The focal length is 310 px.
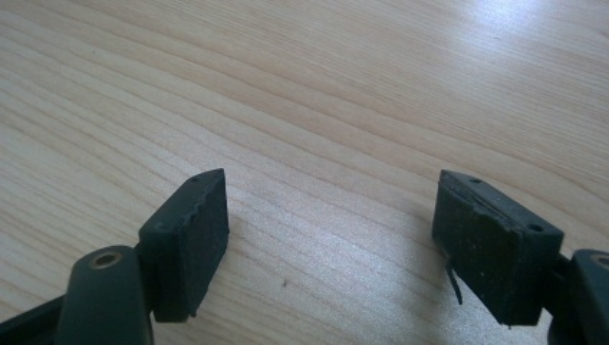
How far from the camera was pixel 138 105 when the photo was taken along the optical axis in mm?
135

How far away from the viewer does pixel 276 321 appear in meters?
0.095

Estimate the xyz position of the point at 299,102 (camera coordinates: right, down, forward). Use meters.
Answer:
(-0.002, -0.031, 0.136)

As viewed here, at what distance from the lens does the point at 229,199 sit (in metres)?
0.114

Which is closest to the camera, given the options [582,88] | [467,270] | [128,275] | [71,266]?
[128,275]

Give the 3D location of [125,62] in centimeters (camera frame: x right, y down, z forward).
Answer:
(-8.4, -5.3, 14.7)

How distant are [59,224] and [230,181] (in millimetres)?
61

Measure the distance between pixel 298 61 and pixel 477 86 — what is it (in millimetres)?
83

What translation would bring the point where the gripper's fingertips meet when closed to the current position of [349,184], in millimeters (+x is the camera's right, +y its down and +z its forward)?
(8, -4, 5)

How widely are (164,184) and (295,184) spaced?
4.9 centimetres

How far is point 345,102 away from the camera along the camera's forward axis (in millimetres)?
136

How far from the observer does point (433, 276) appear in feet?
0.333

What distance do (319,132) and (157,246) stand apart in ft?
0.266

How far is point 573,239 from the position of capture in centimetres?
10.6

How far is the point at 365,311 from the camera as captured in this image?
0.097 metres

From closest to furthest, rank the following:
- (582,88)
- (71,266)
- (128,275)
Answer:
(128,275), (71,266), (582,88)

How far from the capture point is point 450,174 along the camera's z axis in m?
0.088

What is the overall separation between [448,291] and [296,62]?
0.373 feet

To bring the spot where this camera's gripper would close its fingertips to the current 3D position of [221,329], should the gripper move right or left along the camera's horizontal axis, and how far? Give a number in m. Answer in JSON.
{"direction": "left", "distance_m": 0.034}

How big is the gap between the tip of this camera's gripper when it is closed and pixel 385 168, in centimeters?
2.6

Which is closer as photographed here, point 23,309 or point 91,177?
point 23,309

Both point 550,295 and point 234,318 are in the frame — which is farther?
point 234,318

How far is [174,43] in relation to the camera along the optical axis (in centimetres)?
15.3

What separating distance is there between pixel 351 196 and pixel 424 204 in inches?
1.05

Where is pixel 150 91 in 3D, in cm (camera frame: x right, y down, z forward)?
(-6.8, -3.7, 13.8)

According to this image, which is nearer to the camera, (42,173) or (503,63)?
(42,173)

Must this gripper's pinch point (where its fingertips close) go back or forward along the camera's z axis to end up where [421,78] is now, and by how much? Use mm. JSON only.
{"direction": "forward", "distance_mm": 30}
